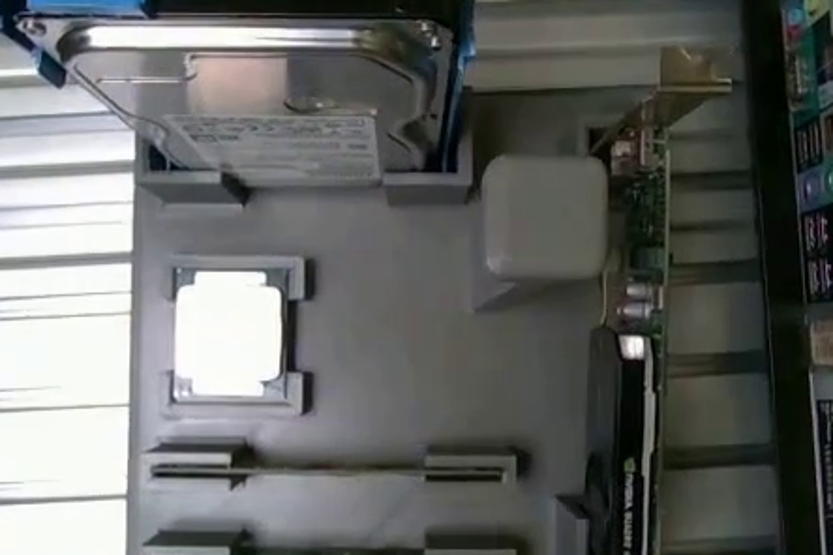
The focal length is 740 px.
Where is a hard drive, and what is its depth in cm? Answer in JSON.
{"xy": [271, 66], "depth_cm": 17.9}
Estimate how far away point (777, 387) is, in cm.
30.1
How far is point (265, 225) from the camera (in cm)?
31.1
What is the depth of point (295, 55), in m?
0.17
